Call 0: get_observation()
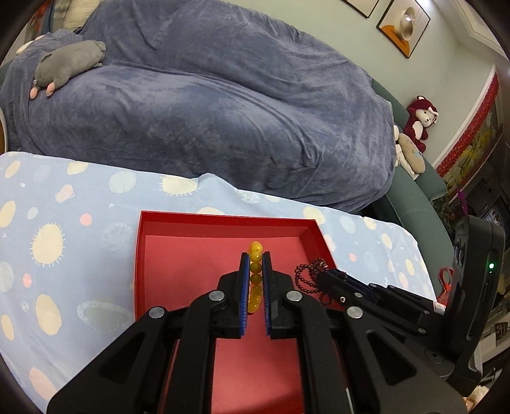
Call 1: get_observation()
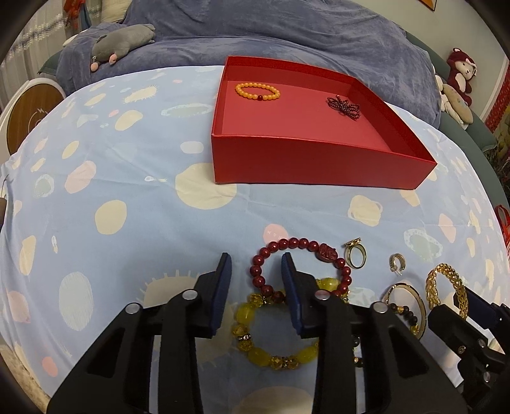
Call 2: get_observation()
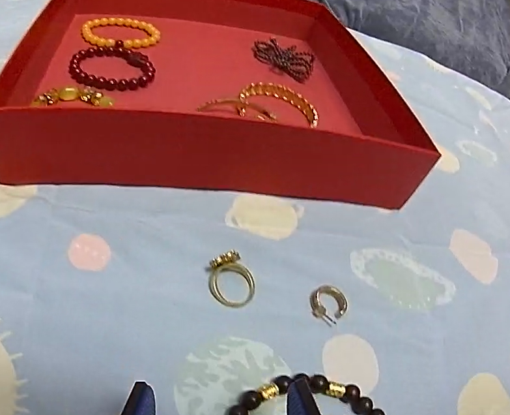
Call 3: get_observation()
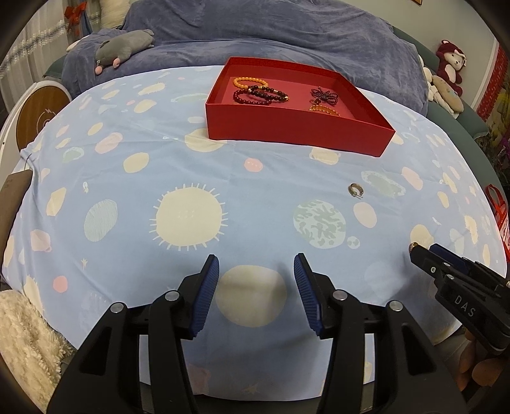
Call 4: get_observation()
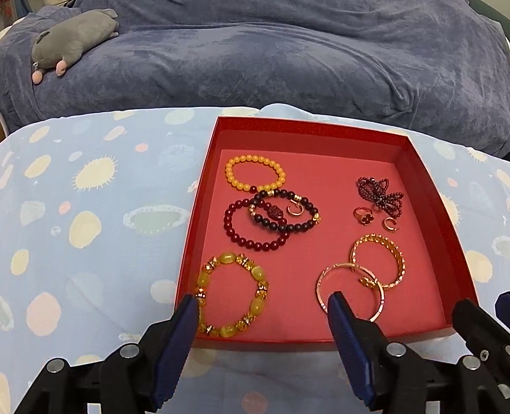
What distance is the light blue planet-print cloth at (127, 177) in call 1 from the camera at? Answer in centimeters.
15.3 cm
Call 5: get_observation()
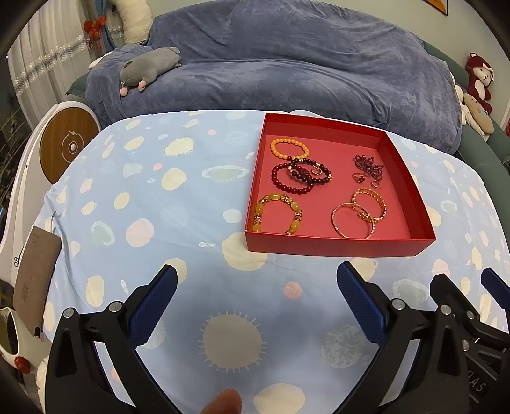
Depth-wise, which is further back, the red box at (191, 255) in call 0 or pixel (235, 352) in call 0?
the red box at (191, 255) in call 0
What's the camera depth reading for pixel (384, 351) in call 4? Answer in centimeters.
6.8 cm
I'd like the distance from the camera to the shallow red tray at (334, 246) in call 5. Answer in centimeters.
19.1 cm
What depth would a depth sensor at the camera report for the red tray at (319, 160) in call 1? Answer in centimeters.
14.2 cm
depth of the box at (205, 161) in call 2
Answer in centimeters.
19.4 cm
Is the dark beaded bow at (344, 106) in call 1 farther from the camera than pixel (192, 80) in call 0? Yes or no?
no
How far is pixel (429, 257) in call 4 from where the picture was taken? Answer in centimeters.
24.1 cm
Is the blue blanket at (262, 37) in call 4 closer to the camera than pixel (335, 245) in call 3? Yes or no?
no
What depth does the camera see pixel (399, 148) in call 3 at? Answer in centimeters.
26.6 cm
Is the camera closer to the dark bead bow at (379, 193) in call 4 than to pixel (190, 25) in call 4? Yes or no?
yes
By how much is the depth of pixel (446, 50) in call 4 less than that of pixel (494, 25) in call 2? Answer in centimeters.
27.5 cm
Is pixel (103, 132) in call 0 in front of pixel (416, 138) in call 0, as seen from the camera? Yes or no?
yes
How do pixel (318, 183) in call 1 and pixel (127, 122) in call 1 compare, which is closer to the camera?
pixel (318, 183) in call 1
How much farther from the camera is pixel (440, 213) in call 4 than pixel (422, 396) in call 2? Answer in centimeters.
6.5 cm
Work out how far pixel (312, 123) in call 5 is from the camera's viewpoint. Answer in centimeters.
32.3 cm
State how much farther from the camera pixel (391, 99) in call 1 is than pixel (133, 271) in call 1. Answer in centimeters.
56.8 cm
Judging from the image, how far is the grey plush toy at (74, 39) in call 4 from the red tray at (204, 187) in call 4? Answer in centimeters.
98.3 cm
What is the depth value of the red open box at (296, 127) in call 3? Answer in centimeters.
20.7 cm
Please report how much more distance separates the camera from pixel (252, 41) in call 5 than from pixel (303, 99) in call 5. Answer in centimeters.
14.2 cm
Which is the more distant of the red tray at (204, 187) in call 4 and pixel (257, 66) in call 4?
pixel (257, 66) in call 4
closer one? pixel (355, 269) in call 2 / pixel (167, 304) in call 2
pixel (167, 304) in call 2
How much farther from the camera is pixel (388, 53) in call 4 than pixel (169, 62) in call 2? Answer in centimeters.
53.8 cm
